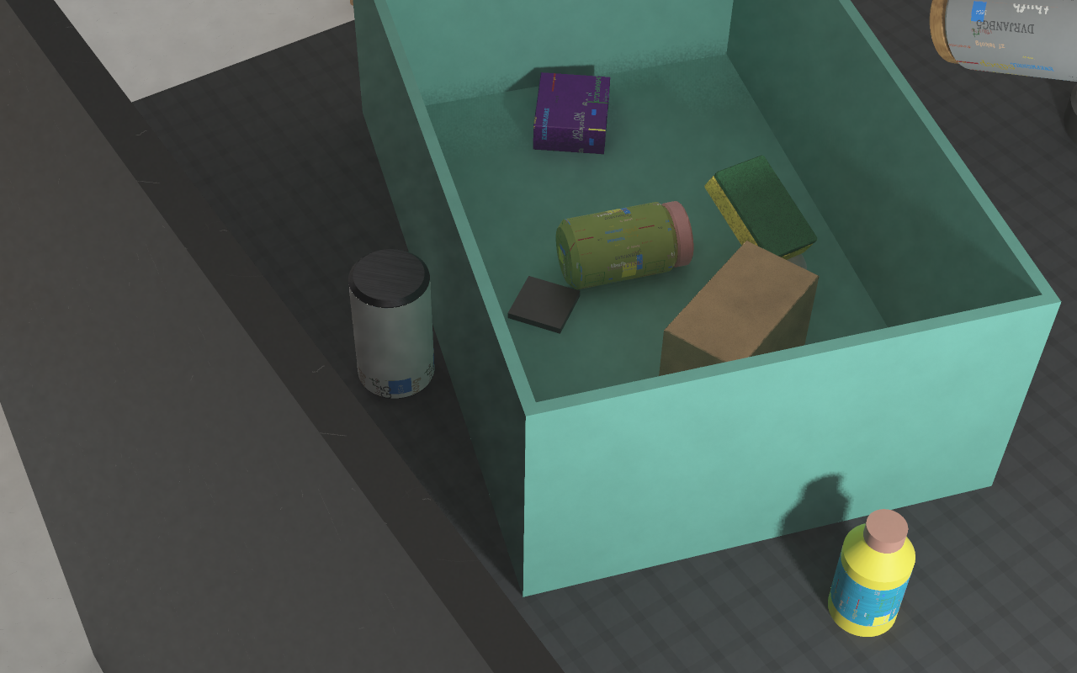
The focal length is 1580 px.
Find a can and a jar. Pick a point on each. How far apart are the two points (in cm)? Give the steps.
Can: pixel (392, 323), depth ≈ 127.6 cm
Jar: pixel (623, 244), depth ≈ 139.9 cm
Gap in the image plane ≈ 20.6 cm
Depth gap = 139.9 − 127.6 = 12.3 cm
Distance = √(gap in the image plane² + depth gap²) = √(20.6² + 12.3²) = 24.0 cm
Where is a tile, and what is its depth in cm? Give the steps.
Position in the image: (543, 304)
Edge pixels: (517, 296), (571, 312)
Apparent size = √((571 − 517)² + (312 − 296)²) = 56 px
Actual size ≈ 5.1 cm
Distance = focal length × actual size ÷ apparent size = 1580 × 5.1 ÷ 56 = 143.9 cm
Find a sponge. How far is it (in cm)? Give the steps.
Position in the image: (761, 209)
Edge pixels: (731, 167), (790, 258)
Apparent size = √((790 − 731)² + (258 − 167)²) = 108 px
Actual size ≈ 9.7 cm
Distance = focal length × actual size ÷ apparent size = 1580 × 9.7 ÷ 108 = 141.9 cm
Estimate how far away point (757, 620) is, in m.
1.209
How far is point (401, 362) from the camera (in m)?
1.313
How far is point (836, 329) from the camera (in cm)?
141.0
